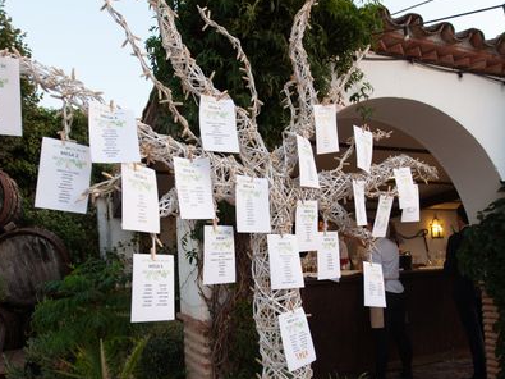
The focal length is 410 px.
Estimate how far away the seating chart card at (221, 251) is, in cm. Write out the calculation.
Endpoints: (219, 225), (219, 284)
Real size ~ 24.5 cm
Size in pixels = 284 - 225 = 59 px
Depth = focal length * real size / size in pixels = 410 * 24.5 / 59 = 170.3 cm
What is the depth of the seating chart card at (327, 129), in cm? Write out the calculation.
Endpoints: (324, 104), (328, 154)
Real size ~ 23.7 cm
Size in pixels = sqrt((328 - 324)**2 + (154 - 104)**2) = 50 px
Depth = focal length * real size / size in pixels = 410 * 23.7 / 50 = 194.3 cm
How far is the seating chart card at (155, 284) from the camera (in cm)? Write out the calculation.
Endpoints: (153, 254), (153, 322)
Real size ~ 24.5 cm
Size in pixels = 322 - 254 = 68 px
Depth = focal length * real size / size in pixels = 410 * 24.5 / 68 = 147.7 cm
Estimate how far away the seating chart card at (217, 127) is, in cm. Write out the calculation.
Endpoints: (215, 96), (221, 153)
Real size ~ 23.1 cm
Size in pixels = sqrt((221 - 215)**2 + (153 - 96)**2) = 57 px
Depth = focal length * real size / size in pixels = 410 * 23.1 / 57 = 166.2 cm
